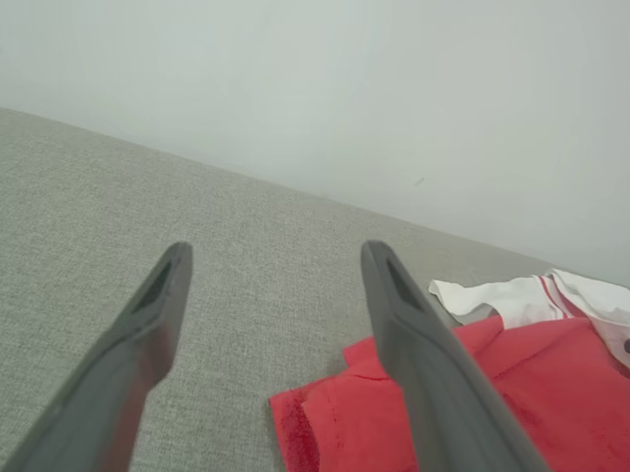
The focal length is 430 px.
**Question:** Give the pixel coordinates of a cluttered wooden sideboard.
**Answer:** I don't see any cluttered wooden sideboard in this image.

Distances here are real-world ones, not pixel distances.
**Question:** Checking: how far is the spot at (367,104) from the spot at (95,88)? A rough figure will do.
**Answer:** 35 cm

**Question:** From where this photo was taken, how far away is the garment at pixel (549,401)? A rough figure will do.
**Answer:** 24 cm

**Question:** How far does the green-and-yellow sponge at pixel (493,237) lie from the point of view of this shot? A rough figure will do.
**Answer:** I don't see a green-and-yellow sponge.

